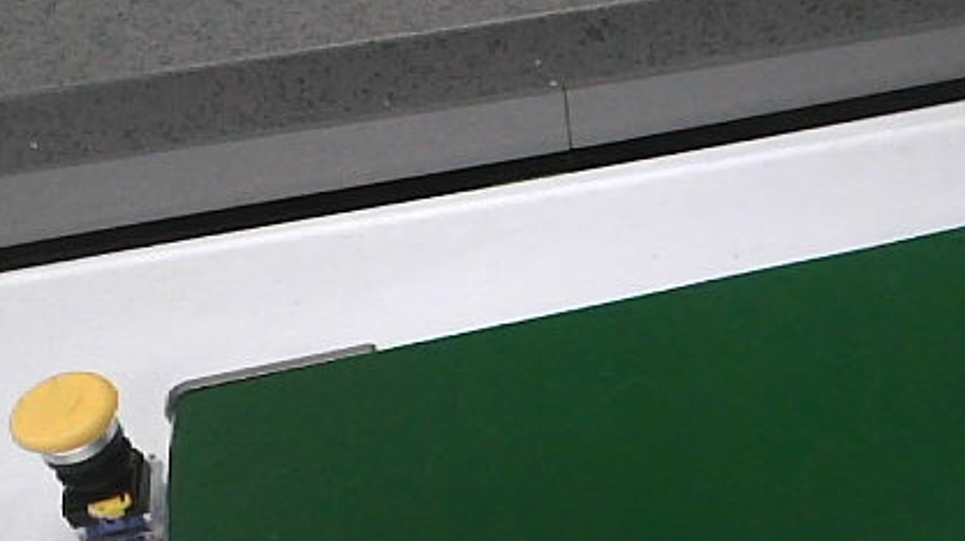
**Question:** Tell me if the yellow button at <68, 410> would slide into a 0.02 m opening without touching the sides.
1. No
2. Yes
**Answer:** 1

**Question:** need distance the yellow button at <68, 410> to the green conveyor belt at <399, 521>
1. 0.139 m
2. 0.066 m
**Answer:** 1

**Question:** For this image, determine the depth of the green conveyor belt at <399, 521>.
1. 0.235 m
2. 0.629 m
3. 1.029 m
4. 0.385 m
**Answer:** 4

